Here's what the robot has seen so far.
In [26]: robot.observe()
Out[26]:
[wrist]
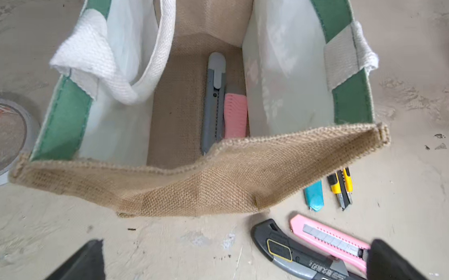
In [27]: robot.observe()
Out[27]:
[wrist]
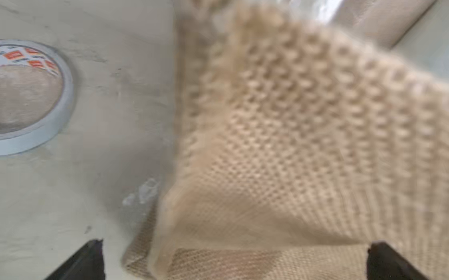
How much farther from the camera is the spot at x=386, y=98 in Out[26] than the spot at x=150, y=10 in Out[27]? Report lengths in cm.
10.6 cm.

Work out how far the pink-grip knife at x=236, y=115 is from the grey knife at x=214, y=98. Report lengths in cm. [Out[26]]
3.9 cm.

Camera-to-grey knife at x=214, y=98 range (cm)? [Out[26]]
38.1 cm.

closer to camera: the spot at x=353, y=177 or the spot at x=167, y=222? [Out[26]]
The spot at x=167, y=222.

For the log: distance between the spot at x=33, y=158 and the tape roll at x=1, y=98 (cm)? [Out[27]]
5.9 cm.

